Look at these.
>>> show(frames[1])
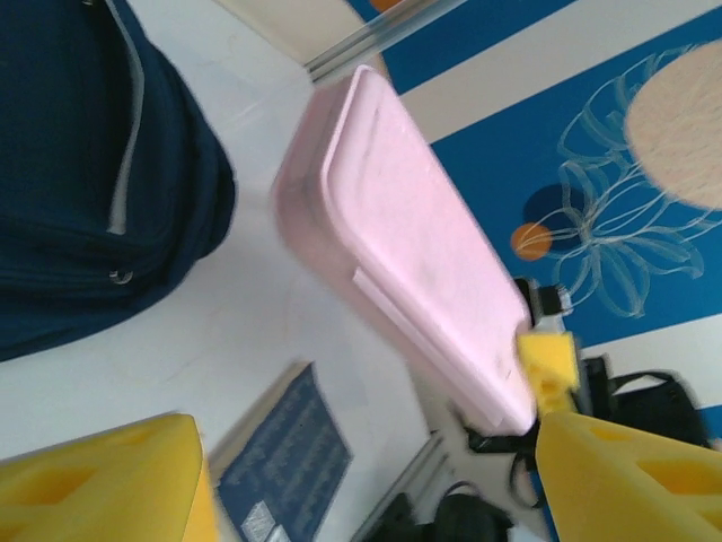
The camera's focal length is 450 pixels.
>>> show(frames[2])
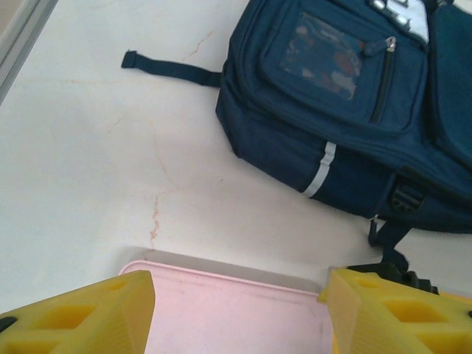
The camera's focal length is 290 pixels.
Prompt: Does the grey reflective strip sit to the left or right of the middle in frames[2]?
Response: right

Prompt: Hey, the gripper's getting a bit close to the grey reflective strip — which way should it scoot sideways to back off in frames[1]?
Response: right

